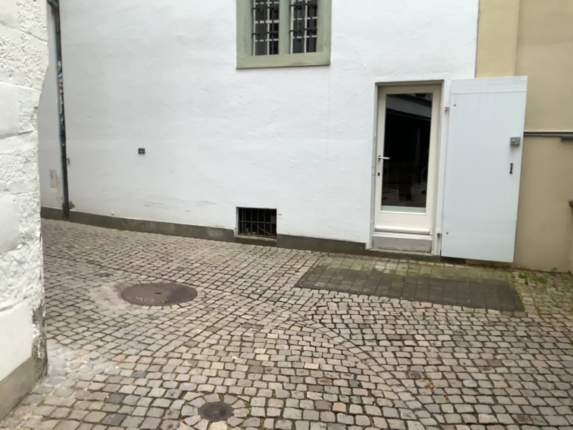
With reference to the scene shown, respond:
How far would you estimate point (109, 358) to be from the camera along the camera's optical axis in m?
3.19

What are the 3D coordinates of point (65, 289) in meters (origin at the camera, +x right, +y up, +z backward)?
(-2.07, -0.70, -4.52)

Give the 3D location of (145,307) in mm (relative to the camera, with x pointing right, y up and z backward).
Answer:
(-1222, -821, -4238)

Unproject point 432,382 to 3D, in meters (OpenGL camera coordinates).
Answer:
(0.97, -1.09, -3.07)

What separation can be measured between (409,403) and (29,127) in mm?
2735

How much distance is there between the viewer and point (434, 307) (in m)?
4.48

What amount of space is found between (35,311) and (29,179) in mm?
803

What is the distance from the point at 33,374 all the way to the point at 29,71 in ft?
5.75

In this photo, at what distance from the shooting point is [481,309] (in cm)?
441

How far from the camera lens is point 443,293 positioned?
491 cm

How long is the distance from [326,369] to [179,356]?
1034 mm

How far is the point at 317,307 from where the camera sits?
14.8 feet

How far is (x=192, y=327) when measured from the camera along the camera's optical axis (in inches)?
152

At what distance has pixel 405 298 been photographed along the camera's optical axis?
15.7ft

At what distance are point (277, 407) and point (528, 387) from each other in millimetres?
1625

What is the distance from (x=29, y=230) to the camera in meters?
2.74

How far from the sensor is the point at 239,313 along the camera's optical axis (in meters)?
4.25
